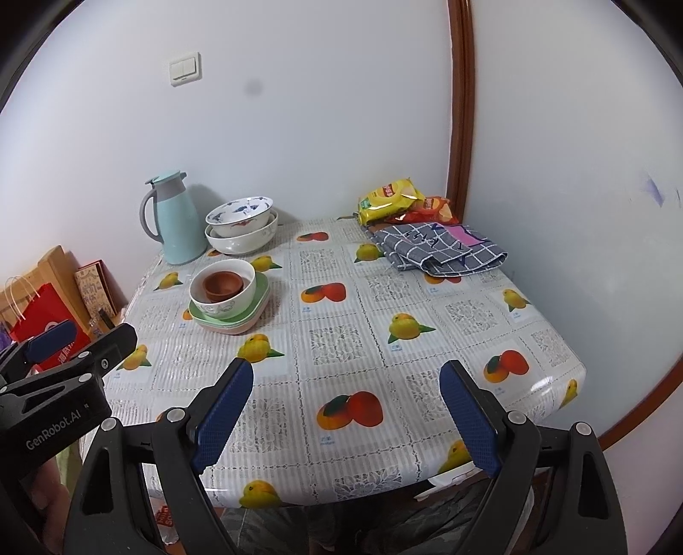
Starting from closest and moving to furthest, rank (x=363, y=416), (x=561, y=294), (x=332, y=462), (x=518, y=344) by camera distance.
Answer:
(x=332, y=462), (x=363, y=416), (x=518, y=344), (x=561, y=294)

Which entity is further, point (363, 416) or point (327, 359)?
point (327, 359)

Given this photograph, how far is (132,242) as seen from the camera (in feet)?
2.12

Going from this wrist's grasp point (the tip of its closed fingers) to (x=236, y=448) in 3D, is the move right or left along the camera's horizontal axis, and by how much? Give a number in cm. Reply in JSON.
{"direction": "left", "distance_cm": 13.8}

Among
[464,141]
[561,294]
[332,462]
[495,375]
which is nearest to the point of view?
[332,462]

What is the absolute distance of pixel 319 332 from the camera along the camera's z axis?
422 mm

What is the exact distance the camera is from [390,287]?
1.645 feet

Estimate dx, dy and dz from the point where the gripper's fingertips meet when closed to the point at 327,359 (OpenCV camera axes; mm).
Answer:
(-29, 63, 247)

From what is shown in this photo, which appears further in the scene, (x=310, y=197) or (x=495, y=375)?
(x=310, y=197)

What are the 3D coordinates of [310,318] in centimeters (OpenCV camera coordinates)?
(-6.2, 4.6, 44.7)

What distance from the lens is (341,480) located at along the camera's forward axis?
0.790 ft

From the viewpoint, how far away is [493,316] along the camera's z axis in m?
0.43

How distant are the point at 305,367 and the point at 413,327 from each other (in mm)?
188

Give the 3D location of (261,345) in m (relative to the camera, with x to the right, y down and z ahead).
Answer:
(-0.136, 0.086, 0.399)

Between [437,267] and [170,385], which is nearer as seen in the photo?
[170,385]

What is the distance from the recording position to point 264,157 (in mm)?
640

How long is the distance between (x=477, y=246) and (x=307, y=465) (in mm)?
563

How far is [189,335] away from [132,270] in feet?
1.88

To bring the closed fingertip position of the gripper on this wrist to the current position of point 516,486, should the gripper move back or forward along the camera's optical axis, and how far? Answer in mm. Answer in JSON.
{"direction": "back", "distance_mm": 85}

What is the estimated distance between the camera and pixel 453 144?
71.9cm

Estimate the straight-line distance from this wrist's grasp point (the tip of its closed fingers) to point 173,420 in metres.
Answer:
0.09

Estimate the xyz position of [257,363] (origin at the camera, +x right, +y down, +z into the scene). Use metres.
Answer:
(-0.134, 0.108, 0.369)

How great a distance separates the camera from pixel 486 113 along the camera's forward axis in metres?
0.57

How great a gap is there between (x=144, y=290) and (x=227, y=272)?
0.30m

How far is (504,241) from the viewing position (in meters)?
0.66

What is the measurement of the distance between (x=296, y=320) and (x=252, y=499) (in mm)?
295

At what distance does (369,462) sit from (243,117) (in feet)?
2.59
